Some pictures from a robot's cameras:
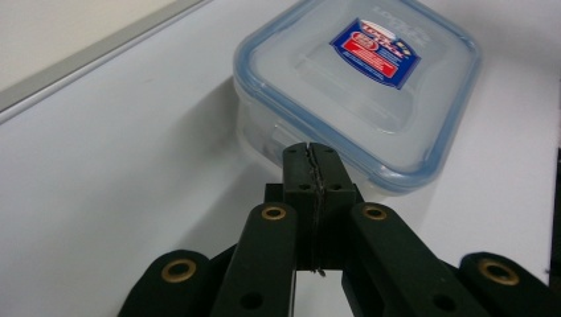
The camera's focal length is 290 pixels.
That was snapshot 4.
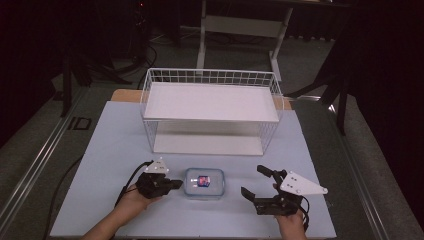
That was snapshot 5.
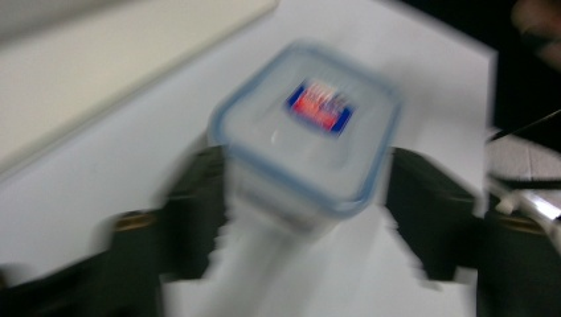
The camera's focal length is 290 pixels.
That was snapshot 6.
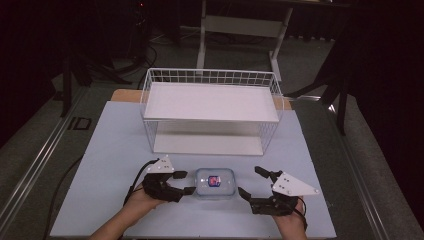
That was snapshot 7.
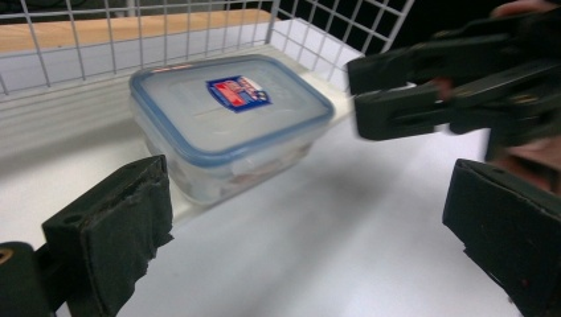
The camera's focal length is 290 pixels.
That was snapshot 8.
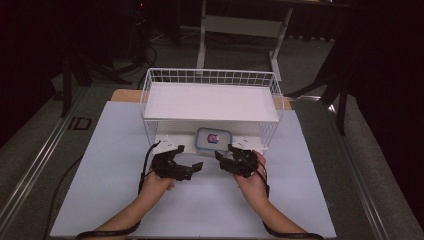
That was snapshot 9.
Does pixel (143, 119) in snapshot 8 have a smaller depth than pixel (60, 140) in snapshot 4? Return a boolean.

False

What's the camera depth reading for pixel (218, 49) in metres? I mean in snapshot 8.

0.346 meters.

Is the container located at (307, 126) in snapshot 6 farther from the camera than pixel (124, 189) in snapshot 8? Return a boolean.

True

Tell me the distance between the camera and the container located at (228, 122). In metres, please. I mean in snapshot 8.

0.170 meters.

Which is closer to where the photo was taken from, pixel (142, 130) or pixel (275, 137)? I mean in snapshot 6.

Pixel (275, 137).

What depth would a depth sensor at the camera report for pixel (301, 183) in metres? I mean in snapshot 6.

0.136 meters.

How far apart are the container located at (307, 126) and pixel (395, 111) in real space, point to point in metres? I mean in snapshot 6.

0.069 meters.

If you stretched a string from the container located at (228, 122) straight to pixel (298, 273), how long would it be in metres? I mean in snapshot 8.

0.106 meters.

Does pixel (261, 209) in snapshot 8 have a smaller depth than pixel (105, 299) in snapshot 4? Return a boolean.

False

